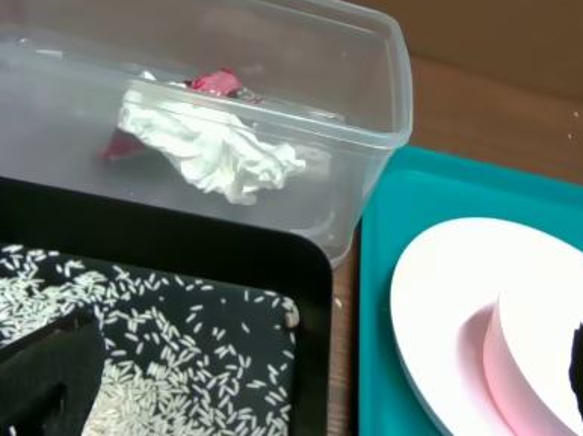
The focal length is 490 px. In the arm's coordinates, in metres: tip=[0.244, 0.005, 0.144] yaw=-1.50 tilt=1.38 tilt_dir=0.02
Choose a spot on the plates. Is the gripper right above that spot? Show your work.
Plates: pixel (518, 316)
Spot straight below the gripper: below the image
Gap right in the image ≈ 0.123 m
Gap up in the image ≈ 0.097 m
Image right, in the arm's axes = (cos(yaw), sin(yaw)) = (cos(-1.50), sin(-1.50)) = (0.071, -0.997)
Image up, in the arm's axes = (-sin(yaw), cos(yaw)) = (0.997, 0.071)
Move = gap right · image right + gap up · image up = 0.123 · (0.071, -0.997) + 0.097 · (0.997, 0.071) = (0.105, -0.116) m
New position = tip + move = (0.244, 0.005) + (0.105, -0.116) = (0.349, -0.111) m
Distance to move = √(0.105² + (-0.116)²) = 0.156 m
Lined up (within 0.02 m)? 0.156 ≥ 0.02, so no
